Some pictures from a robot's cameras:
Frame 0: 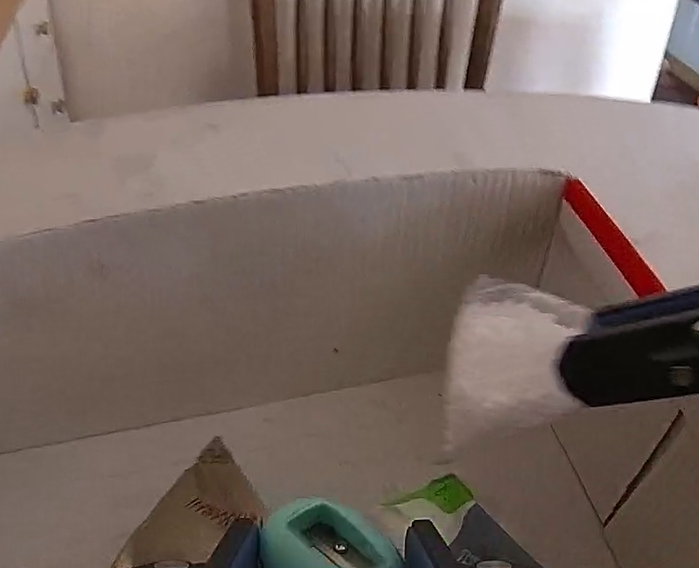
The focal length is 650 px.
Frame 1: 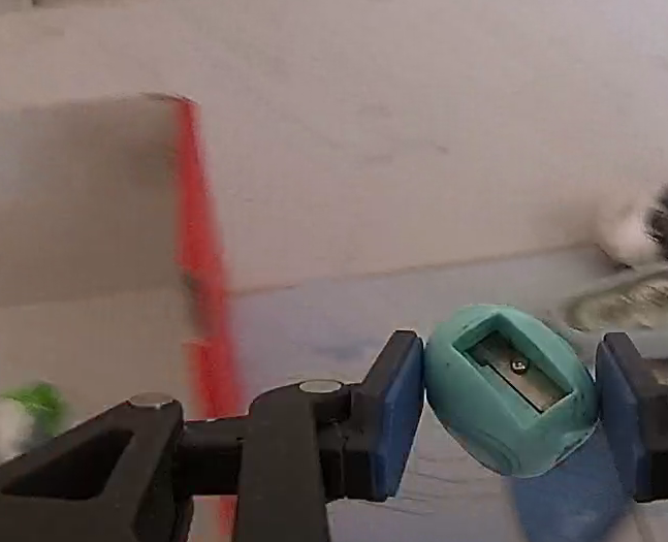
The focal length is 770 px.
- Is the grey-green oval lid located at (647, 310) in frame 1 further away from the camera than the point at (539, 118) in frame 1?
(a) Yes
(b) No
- b
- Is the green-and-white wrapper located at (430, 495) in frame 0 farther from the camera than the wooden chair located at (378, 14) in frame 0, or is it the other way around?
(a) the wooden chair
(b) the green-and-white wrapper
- a
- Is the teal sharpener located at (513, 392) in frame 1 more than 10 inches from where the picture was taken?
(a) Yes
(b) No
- b
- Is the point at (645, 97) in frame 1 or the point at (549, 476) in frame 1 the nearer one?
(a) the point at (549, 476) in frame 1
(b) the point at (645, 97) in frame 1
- a
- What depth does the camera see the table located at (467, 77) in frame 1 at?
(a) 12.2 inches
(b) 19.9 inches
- b
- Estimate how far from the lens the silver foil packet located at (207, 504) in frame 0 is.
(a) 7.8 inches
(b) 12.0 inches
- a
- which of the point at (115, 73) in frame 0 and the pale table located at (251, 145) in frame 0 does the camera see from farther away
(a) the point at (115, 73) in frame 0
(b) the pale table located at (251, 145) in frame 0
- a
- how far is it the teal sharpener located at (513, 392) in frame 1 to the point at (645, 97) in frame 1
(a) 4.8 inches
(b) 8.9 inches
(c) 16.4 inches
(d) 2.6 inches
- c
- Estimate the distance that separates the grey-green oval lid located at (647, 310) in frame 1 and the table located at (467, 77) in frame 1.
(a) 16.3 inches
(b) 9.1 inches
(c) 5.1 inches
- b
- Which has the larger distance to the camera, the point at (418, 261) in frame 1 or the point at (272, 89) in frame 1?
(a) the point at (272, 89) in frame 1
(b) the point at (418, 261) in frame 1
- a
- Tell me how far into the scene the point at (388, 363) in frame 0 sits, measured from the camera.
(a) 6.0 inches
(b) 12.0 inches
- b
